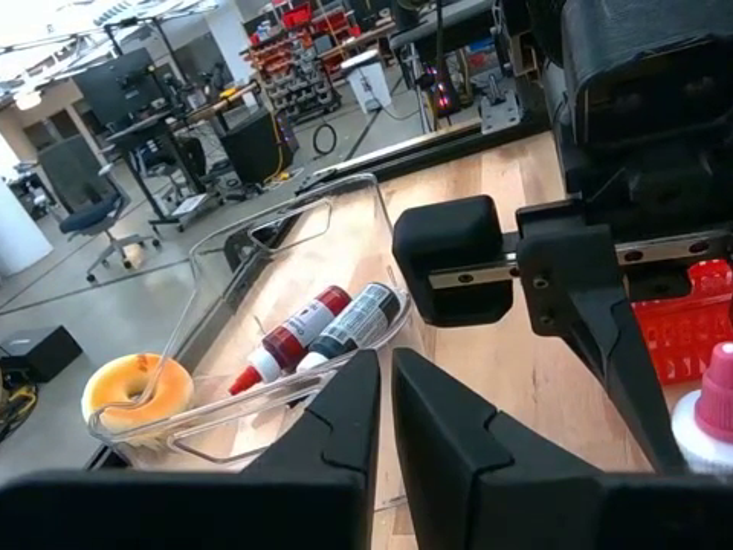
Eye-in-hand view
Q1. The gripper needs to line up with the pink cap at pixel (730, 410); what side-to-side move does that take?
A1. Close to 8.2 cm right.

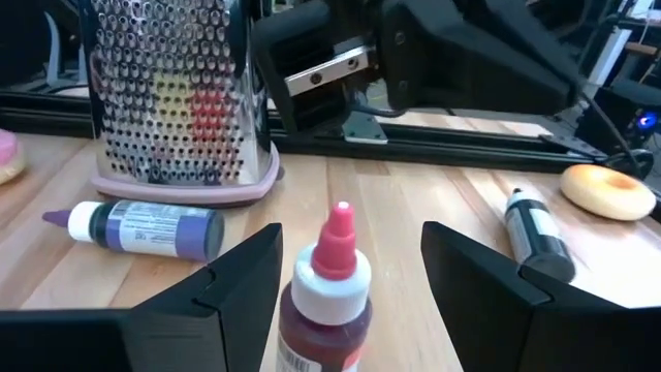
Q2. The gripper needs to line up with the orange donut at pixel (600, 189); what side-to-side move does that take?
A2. Close to 27.3 cm right.

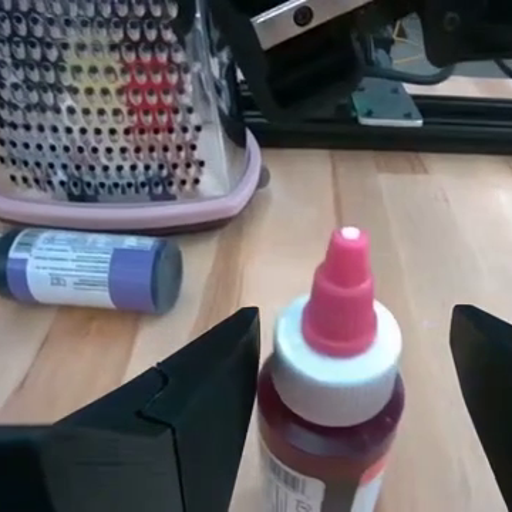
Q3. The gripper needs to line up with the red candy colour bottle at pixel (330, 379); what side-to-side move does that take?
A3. Close to 0.9 cm left.

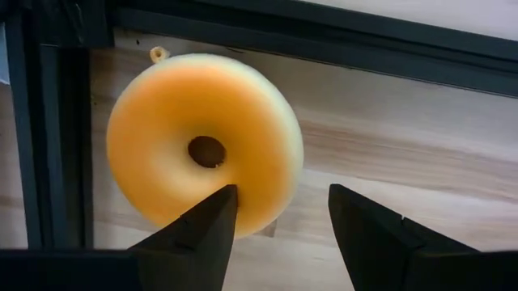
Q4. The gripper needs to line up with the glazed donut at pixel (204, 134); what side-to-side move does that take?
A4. Close to 3.2 cm left.

